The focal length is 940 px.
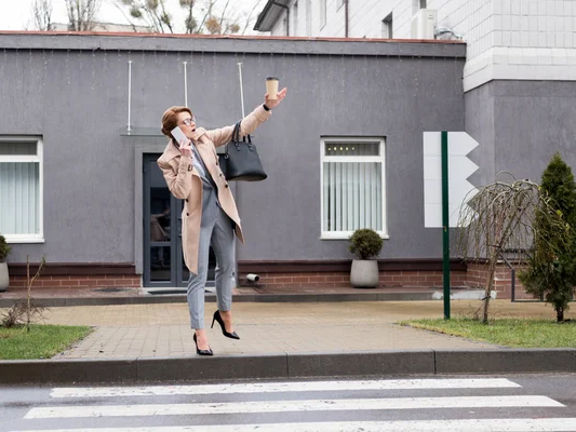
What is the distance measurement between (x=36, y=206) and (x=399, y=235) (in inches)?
270

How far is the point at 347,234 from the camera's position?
59.3ft

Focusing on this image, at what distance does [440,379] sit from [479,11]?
1102 centimetres

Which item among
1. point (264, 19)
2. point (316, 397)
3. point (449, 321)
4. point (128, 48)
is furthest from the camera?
point (264, 19)

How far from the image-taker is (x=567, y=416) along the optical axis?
621cm

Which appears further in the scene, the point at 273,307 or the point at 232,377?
the point at 273,307

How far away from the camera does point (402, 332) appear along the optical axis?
1001 cm

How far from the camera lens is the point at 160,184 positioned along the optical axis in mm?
17449

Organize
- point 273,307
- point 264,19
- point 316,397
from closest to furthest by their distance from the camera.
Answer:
1. point 316,397
2. point 273,307
3. point 264,19

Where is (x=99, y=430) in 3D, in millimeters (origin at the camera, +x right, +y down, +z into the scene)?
(-1177, 1343, 5893)

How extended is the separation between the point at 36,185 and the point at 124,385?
35.0 ft

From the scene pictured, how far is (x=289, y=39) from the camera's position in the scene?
1772 cm

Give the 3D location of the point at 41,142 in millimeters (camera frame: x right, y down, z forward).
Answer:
(-4525, -1360, 17289)

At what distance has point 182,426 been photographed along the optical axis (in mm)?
5983

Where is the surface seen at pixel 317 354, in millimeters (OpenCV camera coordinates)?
(249, 1184, 8032)

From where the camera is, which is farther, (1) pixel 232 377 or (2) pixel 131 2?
(2) pixel 131 2

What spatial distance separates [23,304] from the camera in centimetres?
1045

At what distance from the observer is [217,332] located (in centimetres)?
1015

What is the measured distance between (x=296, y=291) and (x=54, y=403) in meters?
9.98

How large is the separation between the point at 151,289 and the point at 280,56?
4.98 meters

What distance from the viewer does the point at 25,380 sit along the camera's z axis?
25.1ft

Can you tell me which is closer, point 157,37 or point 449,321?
point 449,321

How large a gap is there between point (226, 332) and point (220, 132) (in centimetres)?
178
